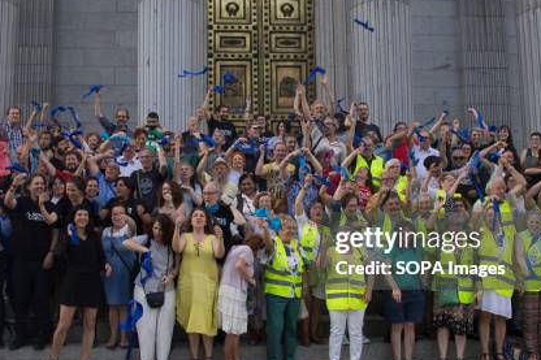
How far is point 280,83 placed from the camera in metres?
18.1

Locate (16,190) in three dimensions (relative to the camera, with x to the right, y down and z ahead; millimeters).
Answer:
(-3392, 140, 9358)

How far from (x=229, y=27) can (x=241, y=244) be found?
10384mm

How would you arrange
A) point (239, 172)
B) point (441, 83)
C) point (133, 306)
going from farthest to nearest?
point (441, 83) > point (239, 172) > point (133, 306)

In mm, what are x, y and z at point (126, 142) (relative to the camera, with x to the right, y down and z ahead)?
(-2170, -569, 10622)

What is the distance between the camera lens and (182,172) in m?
9.40

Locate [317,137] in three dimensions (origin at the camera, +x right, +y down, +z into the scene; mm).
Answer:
(749, -679, 11211)

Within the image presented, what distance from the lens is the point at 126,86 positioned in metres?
17.2

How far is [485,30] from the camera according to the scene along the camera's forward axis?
1809 cm

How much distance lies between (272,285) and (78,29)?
10973 millimetres

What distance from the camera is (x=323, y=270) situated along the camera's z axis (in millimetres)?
9080

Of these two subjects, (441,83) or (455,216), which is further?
(441,83)

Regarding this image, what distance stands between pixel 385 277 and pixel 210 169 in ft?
10.2

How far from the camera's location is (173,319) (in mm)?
8504

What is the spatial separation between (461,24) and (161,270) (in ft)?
40.9

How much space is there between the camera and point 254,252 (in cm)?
887

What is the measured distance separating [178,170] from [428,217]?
3335 mm

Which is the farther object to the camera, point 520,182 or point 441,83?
point 441,83

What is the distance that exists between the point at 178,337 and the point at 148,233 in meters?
1.51

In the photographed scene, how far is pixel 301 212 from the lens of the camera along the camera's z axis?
371 inches

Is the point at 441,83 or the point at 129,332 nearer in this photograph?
the point at 129,332

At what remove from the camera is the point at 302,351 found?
9.04 metres

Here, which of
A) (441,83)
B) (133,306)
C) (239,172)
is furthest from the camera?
(441,83)
